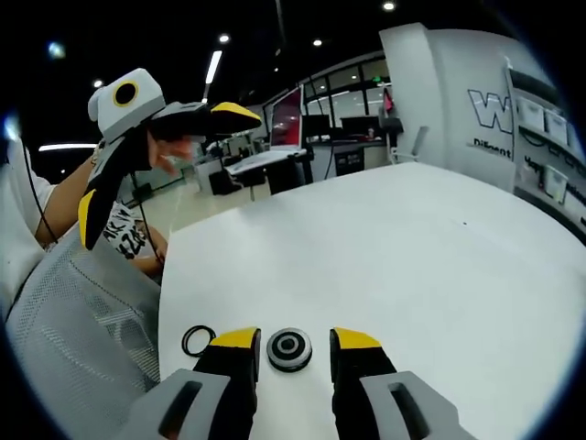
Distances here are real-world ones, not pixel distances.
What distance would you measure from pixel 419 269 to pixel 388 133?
7.859ft

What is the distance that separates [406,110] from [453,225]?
2.155 m

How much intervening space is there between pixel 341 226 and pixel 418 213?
19.3 centimetres

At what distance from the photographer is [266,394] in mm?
127

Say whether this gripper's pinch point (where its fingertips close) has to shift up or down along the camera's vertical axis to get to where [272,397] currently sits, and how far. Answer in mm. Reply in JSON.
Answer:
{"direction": "down", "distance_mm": 83}

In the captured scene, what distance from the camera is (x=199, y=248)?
1.224 ft

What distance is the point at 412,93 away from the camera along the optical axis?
4.735ft

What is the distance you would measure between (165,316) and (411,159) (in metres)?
2.296

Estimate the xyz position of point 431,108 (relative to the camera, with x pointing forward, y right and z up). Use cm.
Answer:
(133.9, 144.1, 132.0)

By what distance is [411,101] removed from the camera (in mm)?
1511

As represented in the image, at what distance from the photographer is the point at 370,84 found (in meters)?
2.515

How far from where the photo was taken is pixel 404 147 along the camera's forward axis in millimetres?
1890

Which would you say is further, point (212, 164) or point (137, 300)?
point (212, 164)

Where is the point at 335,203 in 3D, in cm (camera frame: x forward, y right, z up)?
(47.7, 10.1, 7.7)

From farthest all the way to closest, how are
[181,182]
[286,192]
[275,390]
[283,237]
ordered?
[181,182] > [286,192] > [283,237] > [275,390]

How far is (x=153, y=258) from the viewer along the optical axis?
23.67 inches

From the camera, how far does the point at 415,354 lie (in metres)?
0.134

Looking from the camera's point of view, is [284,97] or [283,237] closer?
[283,237]

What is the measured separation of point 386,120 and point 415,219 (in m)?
2.230

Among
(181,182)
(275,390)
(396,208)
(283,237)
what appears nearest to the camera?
(275,390)

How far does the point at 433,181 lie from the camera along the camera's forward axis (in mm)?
561

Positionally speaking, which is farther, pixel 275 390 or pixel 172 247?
pixel 172 247

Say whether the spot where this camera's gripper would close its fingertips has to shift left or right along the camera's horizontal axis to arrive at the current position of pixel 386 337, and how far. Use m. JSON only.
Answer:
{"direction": "right", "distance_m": 0.089}

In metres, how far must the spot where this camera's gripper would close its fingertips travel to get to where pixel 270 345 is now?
0.061

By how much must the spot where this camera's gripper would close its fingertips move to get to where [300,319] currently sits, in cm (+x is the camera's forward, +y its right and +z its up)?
(7.7, 0.2, -3.5)

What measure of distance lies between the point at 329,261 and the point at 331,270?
0.022 metres

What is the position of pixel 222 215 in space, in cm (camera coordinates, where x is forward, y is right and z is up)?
(51.6, -20.3, 4.9)
